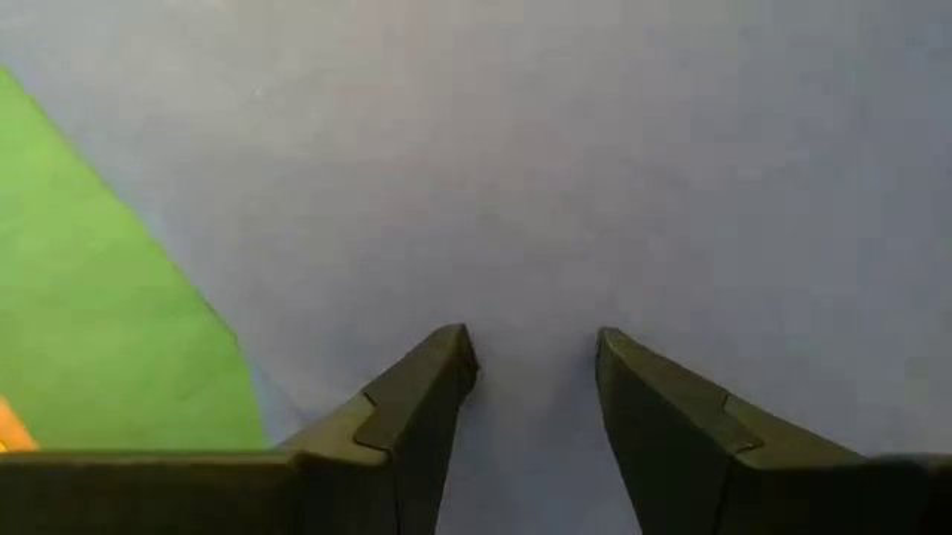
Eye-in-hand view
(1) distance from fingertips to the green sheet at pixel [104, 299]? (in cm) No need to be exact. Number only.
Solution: 9
